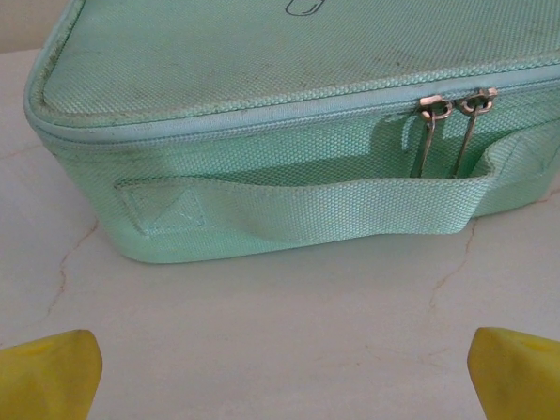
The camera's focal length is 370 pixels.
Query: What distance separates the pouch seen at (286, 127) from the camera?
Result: Somewhere near 12.7cm.
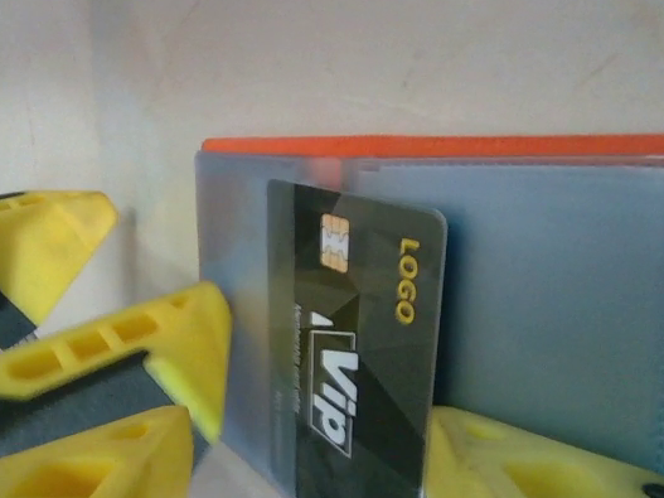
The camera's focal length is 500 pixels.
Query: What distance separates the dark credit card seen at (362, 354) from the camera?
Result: Somewhere near 10.1cm.
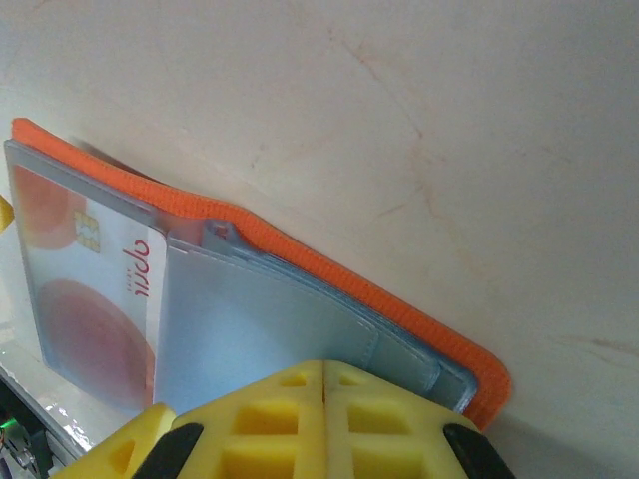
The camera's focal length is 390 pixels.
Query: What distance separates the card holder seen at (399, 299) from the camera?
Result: Somewhere near 8.2cm.
